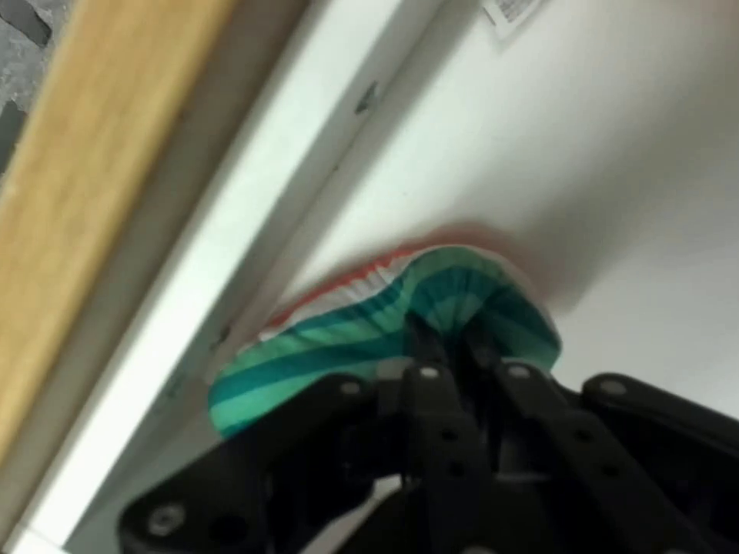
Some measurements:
> Depth estimate for the green striped toy at pixel column 307, row 358, please. (in cm) Just the number.
16.9
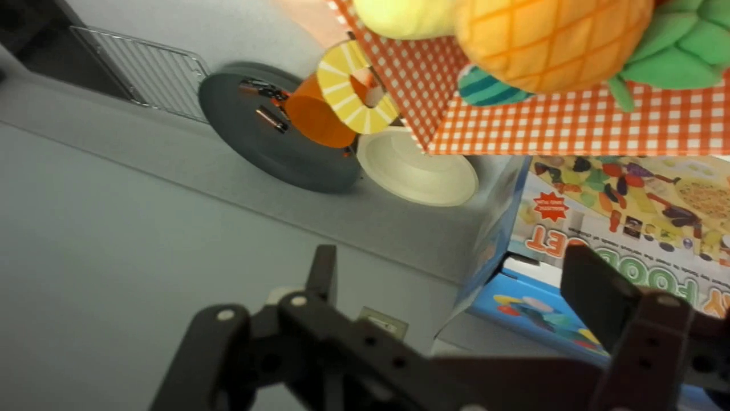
> Depth estimate for the surface at column 536, row 296, please. (in cm) Just the number.
36.2
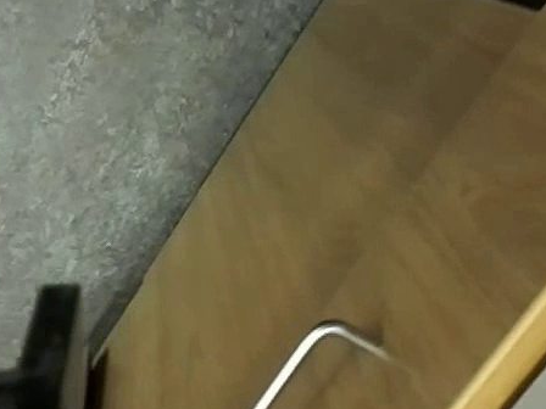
> Depth estimate for the surface at column 189, row 124, please. (in cm) Just the number.
119.8
